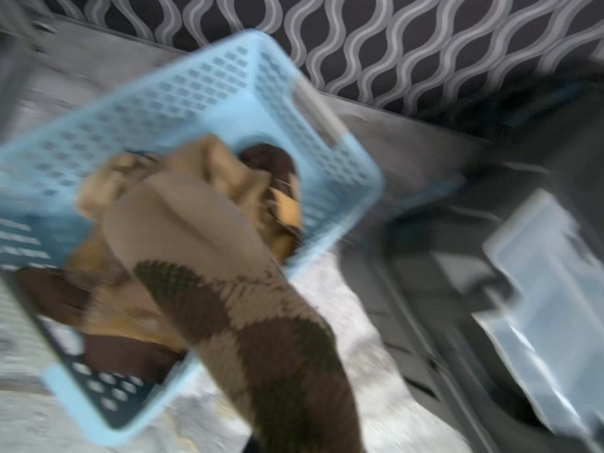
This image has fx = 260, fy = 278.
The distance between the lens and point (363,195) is 273 millimetres.
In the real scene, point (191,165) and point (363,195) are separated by 169 millimetres, point to point.
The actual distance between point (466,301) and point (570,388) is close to 68 millimetres.
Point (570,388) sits 150 millimetres from the camera.
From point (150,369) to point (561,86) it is 542 millimetres.
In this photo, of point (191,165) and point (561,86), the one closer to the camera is point (191,165).
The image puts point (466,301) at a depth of 163 millimetres.
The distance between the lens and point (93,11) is 321 millimetres.
